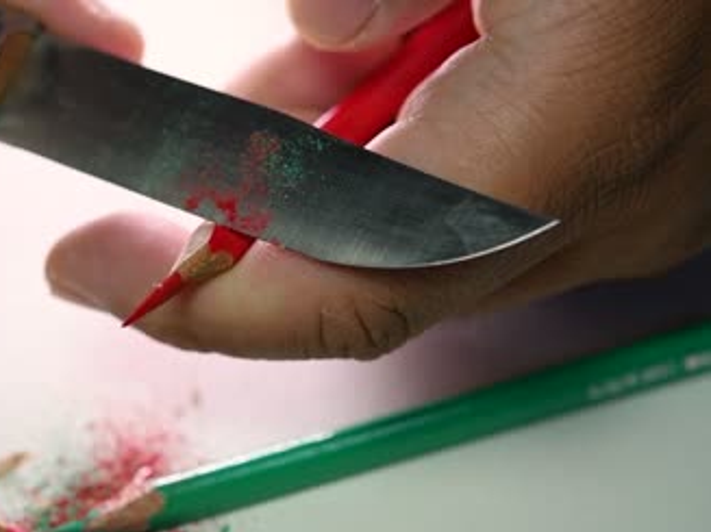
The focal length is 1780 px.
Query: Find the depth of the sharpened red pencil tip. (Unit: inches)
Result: ~9.5 in
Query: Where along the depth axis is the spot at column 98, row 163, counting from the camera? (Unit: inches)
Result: ~10.5 in
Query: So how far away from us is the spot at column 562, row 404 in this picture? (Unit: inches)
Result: ~11.2 in
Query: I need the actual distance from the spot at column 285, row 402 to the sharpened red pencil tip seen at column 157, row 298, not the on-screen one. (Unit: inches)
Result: ~2.2 in
